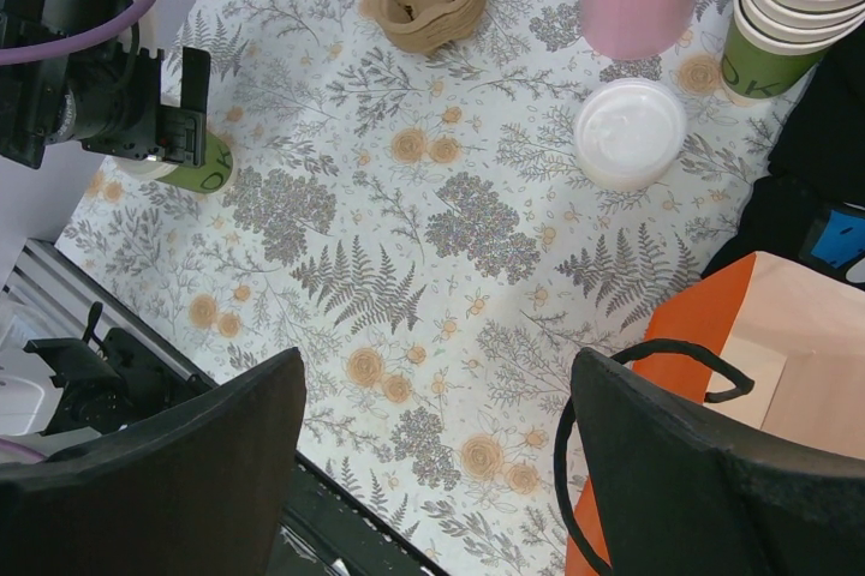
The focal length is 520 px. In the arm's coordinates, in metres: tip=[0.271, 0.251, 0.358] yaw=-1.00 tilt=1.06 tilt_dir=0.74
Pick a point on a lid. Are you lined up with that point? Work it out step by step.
Lid: pixel (631, 119)
Going straight down, the gripper lands at: (550, 370)
Offset right in the image ≈ 0.081 m
Offset up in the image ≈ 0.218 m
Image right, in the arm's axes = (cos(yaw), sin(yaw)) = (cos(-1.00), sin(-1.00)) = (0.540, -0.841)
Image up, in the arm's axes = (-sin(yaw), cos(yaw)) = (0.841, 0.540)
Move = offset right × image right + offset up × image up = 0.081 × (0.540, -0.841) + 0.218 × (0.841, 0.540) = (0.227, 0.050) m
Goal = tip + move = (0.271, 0.251) + (0.227, 0.050) = (0.498, 0.301) m
Distance to move = √(0.227² + 0.050²) = 0.232 m
Lined up (within 0.02 m)? 0.232 ≥ 0.02, so no
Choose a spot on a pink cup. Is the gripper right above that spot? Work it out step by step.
Pink cup: pixel (634, 29)
Going straight down, the gripper lands at: (550, 370)
Offset right in the image ≈ 0.088 m
Offset up in the image ≈ 0.299 m
Image right, in the arm's axes = (cos(yaw), sin(yaw)) = (cos(-1.00), sin(-1.00)) = (0.540, -0.841)
Image up, in the arm's axes = (-sin(yaw), cos(yaw)) = (0.841, 0.540)
Move = offset right × image right + offset up × image up = 0.088 × (0.540, -0.841) + 0.299 × (0.841, 0.540) = (0.299, 0.087) m
Goal = tip + move = (0.271, 0.251) + (0.299, 0.087) = (0.570, 0.338) m
Distance to move = √(0.299² + 0.087²) = 0.311 m
Lined up (within 0.02 m)? 0.311 ≥ 0.02, so no
